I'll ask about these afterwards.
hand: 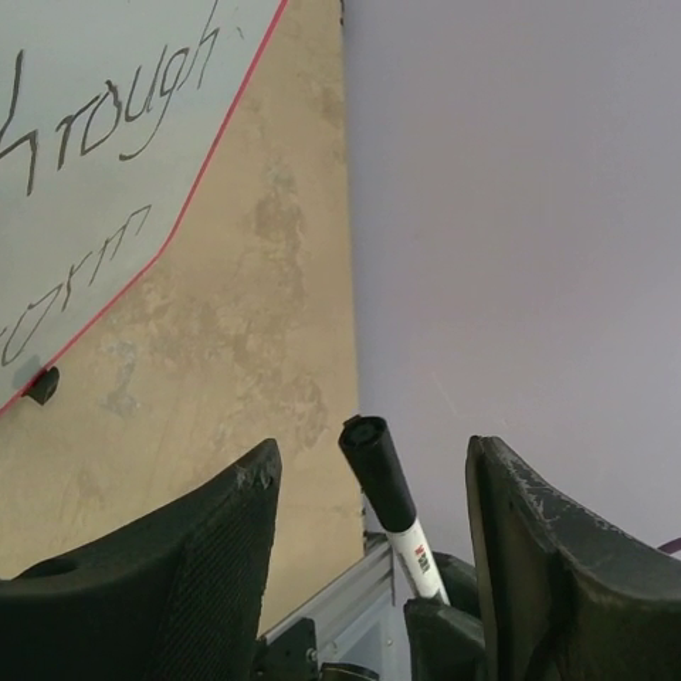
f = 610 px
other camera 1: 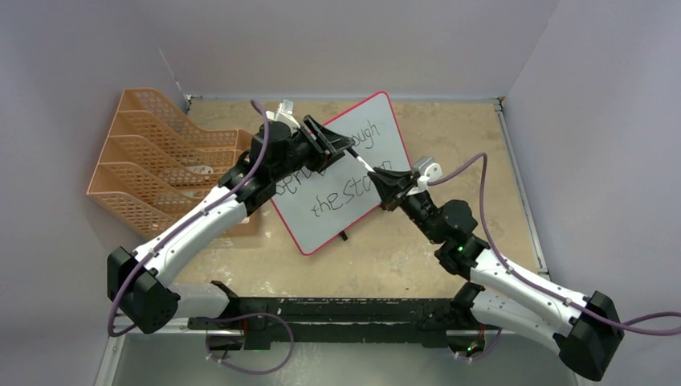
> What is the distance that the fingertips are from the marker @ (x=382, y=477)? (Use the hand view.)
Distance from the claw tips to the marker @ (x=382, y=477) is estimated at 0.7cm.
